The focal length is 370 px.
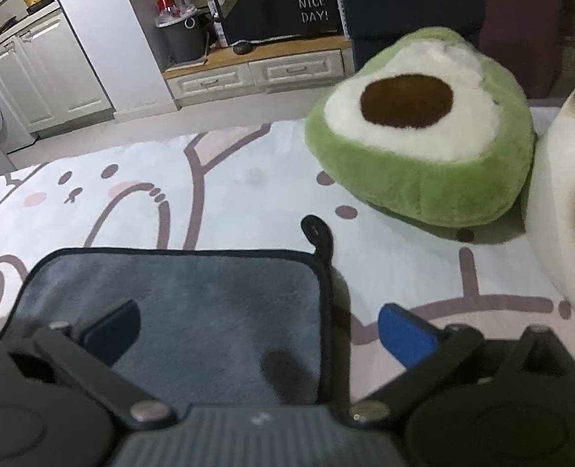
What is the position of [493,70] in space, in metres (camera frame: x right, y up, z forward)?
(0.160, 0.121, 0.231)

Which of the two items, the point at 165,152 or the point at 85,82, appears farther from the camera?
the point at 85,82

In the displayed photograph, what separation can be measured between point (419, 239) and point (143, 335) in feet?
0.689

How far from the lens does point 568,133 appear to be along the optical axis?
0.587 ft

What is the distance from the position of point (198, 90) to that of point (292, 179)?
1848 millimetres

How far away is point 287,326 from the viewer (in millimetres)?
226

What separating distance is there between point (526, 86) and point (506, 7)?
0.450 m

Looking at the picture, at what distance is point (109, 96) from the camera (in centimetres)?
197.7

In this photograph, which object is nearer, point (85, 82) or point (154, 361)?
point (154, 361)

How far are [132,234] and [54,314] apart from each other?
0.345ft

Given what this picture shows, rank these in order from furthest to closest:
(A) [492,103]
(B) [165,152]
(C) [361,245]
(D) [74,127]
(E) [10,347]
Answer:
(D) [74,127] > (B) [165,152] > (C) [361,245] > (A) [492,103] > (E) [10,347]

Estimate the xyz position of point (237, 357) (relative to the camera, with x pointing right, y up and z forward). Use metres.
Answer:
(-0.030, -0.077, 0.217)

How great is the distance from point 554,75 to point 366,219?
6.314 feet

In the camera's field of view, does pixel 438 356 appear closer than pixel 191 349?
Yes

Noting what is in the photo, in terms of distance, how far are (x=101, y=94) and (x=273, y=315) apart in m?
2.300

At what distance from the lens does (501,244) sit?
23.9 cm

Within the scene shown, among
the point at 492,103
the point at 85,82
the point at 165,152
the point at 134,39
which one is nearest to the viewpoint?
the point at 492,103

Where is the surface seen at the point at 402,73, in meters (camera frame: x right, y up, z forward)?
(0.087, 0.117, 0.246)

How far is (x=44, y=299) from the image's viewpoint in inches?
10.91

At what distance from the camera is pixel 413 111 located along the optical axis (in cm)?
22.1

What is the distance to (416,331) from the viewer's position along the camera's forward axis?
106 millimetres

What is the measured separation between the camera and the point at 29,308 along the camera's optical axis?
27.2cm

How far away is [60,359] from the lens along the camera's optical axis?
6.7 centimetres
